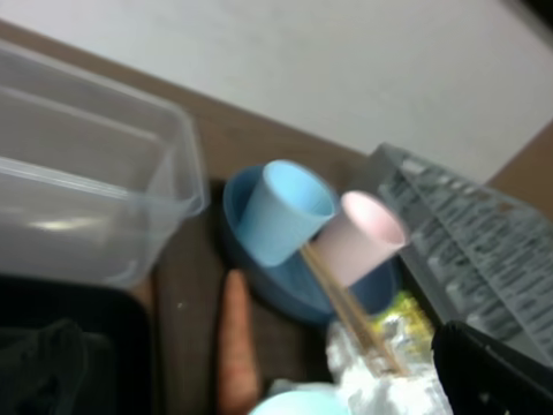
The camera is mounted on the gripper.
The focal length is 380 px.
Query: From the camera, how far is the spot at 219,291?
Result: Approximately 32.0 cm.
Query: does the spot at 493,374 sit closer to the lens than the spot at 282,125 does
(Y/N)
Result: Y.
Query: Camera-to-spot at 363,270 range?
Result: Approximately 38.5 cm.
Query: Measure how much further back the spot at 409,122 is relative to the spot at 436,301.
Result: Approximately 36.0 cm.
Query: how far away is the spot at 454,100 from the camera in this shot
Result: Approximately 78.7 cm.
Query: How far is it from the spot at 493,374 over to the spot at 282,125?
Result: Approximately 64.8 cm.
